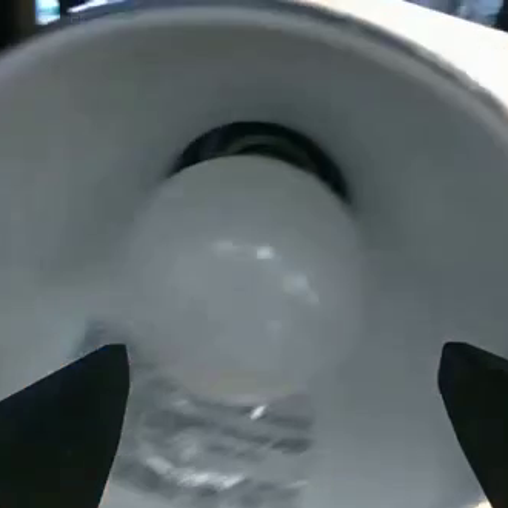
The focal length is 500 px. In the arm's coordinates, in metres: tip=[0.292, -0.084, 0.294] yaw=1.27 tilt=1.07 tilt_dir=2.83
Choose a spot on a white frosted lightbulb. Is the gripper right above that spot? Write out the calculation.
White frosted lightbulb: pixel (233, 300)
Where the gripper would land: below the image
Error right in the image ≈ -0.012 m
Error up in the image ≈ 0.026 m
Image right, in the arm's axes = (cos(yaw), sin(yaw)) = (cos(1.27), sin(1.27)) = (0.296, 0.955)
Image up, in the arm's axes = (-sin(yaw), cos(yaw)) = (-0.955, 0.296)
Move = error right × image right + error up × image up = -0.012 × (0.296, 0.955) + 0.026 × (-0.955, 0.296) = (-0.028, -0.004) m
Target = tip + move = (0.292, -0.084) + (-0.028, -0.004) = (0.264, -0.088) m
Distance to move = √((-0.028)² + (-0.004)²) = 0.028 m
Lined up (within 0.02 m)? 0.028 ≥ 0.02, so no
